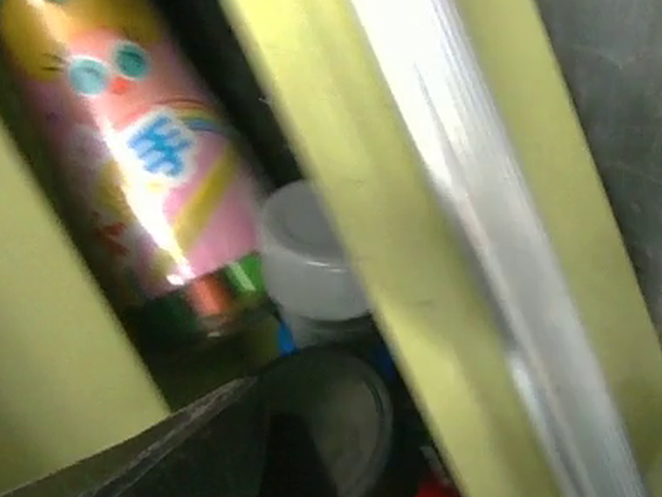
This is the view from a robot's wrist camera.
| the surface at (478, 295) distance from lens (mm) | 89 |
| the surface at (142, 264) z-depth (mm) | 178 |
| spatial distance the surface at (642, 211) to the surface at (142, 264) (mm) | 110 |
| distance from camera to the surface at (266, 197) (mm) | 184 |
